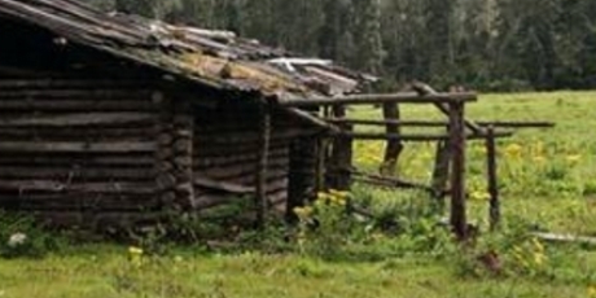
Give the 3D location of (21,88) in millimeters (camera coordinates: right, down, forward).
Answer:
(-4029, -877, 18542)

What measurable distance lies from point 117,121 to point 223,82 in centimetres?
180

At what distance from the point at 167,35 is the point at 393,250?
7071 millimetres

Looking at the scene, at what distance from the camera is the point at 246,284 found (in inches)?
551

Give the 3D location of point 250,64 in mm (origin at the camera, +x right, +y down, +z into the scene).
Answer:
(-815, -1462, 21931)

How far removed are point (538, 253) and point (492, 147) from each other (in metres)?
5.09

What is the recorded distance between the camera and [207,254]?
16.3 meters

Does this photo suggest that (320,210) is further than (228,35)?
No

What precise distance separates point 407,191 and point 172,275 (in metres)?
11.9

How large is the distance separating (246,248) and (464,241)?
2.88m

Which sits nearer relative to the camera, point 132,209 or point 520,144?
point 132,209

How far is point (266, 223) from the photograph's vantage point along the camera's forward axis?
18.2 meters

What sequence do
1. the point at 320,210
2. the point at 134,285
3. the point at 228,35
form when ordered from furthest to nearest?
the point at 228,35, the point at 320,210, the point at 134,285

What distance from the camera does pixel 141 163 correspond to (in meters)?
18.1

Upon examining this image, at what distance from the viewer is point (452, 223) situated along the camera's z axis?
17550 millimetres

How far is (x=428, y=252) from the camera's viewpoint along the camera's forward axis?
16.3 metres

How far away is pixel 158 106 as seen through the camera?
18.0 meters

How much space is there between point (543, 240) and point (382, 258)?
2940 mm

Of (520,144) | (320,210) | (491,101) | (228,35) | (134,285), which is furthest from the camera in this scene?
(491,101)

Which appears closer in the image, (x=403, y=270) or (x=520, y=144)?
(x=403, y=270)

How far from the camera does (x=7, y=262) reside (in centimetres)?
1553

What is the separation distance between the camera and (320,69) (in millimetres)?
25773

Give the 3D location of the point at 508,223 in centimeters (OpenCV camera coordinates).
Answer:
(306, 108, 1844)
